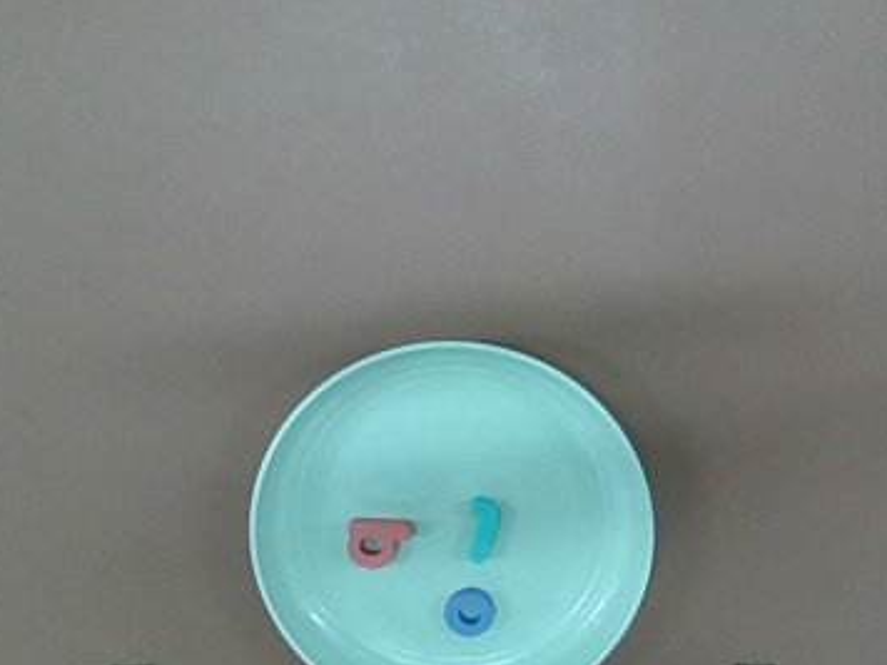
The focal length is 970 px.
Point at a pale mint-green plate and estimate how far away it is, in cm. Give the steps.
Pixel: (419, 429)
Endpoints: (250, 531), (654, 531)
Size in pixels = 654 - 250 = 404 px
Actual size ≈ 19.8 cm
Distance from the camera = focal length * actual size / size in pixels = 970 * 19.8 / 404 = 47.5 cm
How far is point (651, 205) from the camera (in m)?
0.469
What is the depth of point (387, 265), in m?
0.474
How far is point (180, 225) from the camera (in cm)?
47.1
